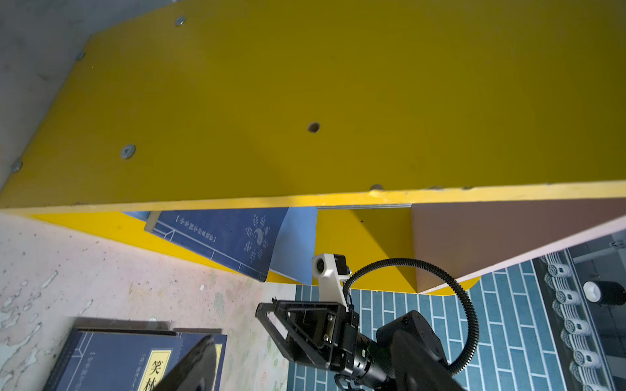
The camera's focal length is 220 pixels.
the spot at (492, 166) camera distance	9.1cm
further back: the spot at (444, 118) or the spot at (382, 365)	the spot at (382, 365)
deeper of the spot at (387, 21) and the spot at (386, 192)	the spot at (387, 21)
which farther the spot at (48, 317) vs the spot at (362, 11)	the spot at (48, 317)
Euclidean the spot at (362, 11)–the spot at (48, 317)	35.8cm
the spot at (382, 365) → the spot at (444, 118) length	27.5cm
